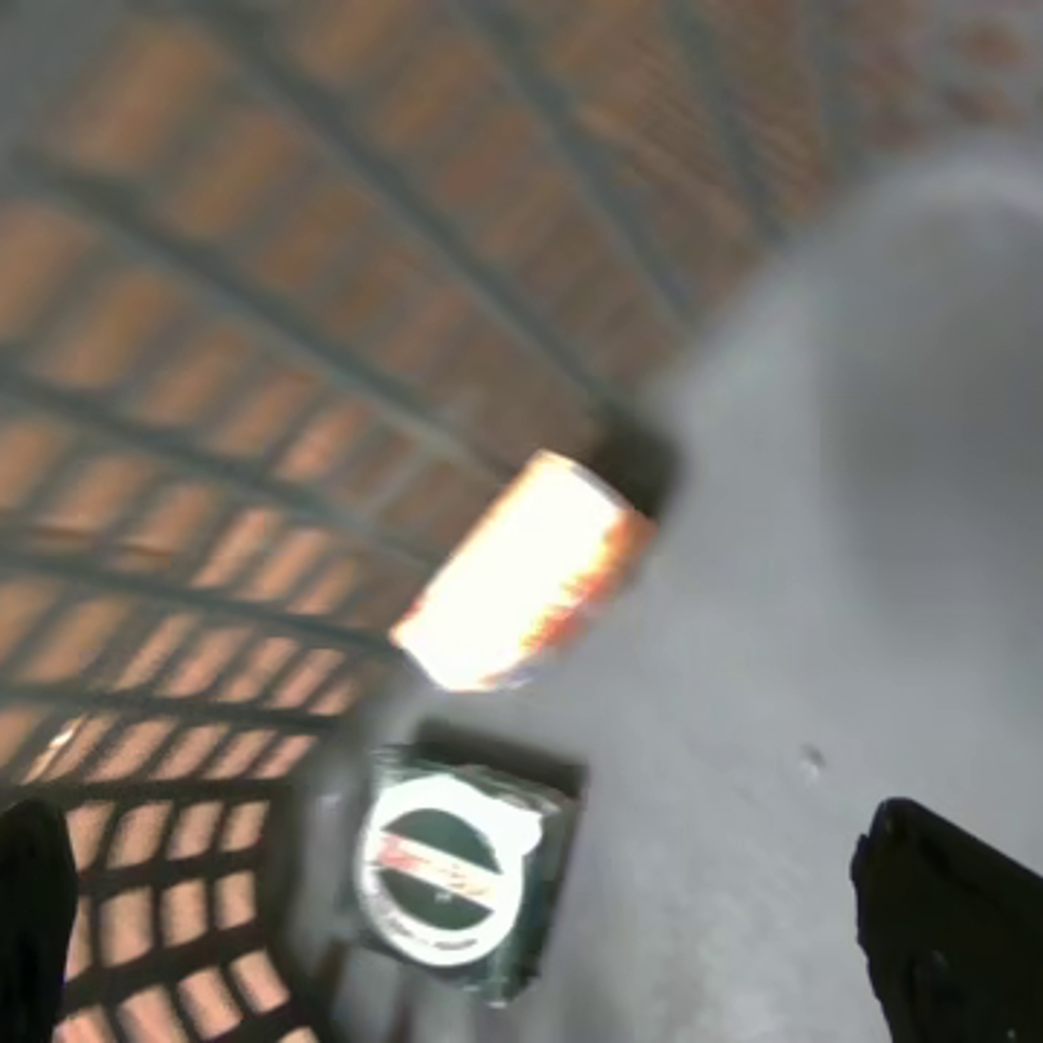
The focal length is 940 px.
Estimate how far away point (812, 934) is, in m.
0.268
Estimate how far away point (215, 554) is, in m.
0.233
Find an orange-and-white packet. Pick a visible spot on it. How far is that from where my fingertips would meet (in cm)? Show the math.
Where the fingertips would meet: pixel (447, 856), depth ≈ 9.5 cm
Orange-and-white packet: pixel (549, 551), depth ≈ 27.1 cm
Ahead = object depth − fingertip depth = 27.1 − 9.5 = 17.6 cm
Right of the fingertips ≈ 2.7 cm
Down from the fingertips ≈ -2.6 cm
Straight-line distance = √(ahead² + right² + down²) = √(17.6² + 2.7² + (-2.6)²) = 18.0 cm
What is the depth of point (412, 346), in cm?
22.4
